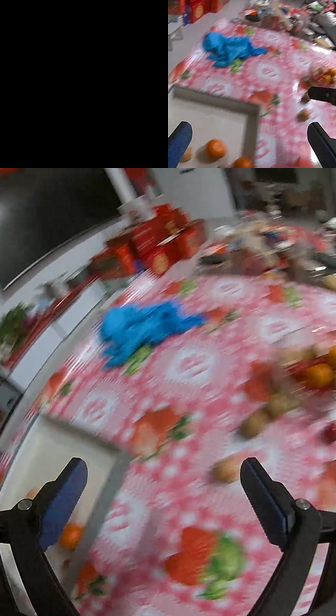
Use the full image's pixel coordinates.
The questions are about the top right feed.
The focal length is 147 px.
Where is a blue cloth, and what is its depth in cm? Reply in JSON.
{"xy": [228, 50], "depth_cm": 45.8}
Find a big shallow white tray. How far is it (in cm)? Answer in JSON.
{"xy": [209, 109], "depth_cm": 32.1}
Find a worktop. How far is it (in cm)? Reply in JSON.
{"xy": [286, 70], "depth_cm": 48.0}
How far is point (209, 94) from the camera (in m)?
0.315
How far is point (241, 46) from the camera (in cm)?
48.4
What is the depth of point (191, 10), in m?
1.709
